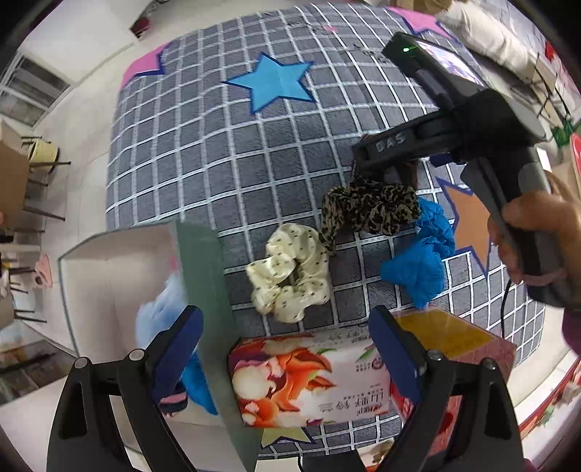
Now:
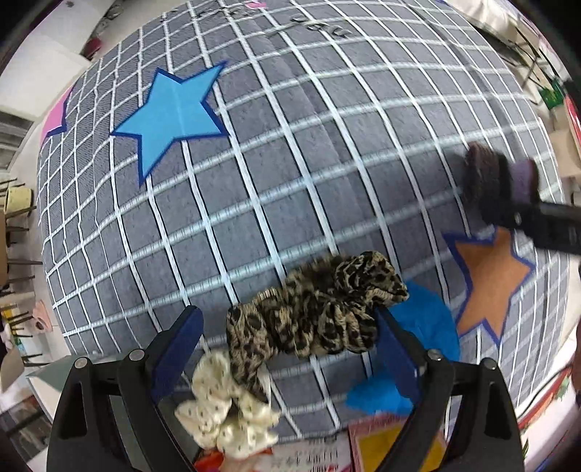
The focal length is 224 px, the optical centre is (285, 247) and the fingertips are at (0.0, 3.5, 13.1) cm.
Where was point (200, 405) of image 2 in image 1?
[273, 259]
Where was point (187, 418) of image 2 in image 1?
[257, 271]
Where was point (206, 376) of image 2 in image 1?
[282, 236]
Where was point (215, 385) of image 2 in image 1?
[288, 243]
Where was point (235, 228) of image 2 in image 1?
[316, 149]
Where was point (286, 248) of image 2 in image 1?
[347, 165]
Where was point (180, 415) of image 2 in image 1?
[252, 268]
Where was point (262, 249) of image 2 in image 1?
[332, 163]
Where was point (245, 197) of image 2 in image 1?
[324, 135]
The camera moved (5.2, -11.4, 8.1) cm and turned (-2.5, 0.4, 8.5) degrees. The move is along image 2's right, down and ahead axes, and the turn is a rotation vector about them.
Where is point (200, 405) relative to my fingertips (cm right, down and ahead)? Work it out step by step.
Same point in image 1: (273, 259)
Lens distortion: too large to triangulate
Estimated depth: about 12.6 cm
Right of the camera: about -6.2 cm
Down from the camera: about 11.7 cm
From the fingertips = (right, down, depth) - fingertips = (-6.2, 11.7, 12.6) - (0.0, 3.5, 13.1) = (-6.2, 8.2, -0.5) cm
Would closing now pinch that exact spot? no
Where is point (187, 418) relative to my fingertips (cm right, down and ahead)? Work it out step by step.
Same point in image 1: (257, 271)
Lens distortion: too large to triangulate
Estimated depth: about 11.9 cm
Right of the camera: about -7.3 cm
Down from the camera: about 12.8 cm
From the fingertips = (right, down, depth) - fingertips = (-7.3, 12.8, 11.9) - (0.0, 3.5, 13.1) = (-7.3, 9.3, -1.2) cm
Would closing now pinch that exact spot? no
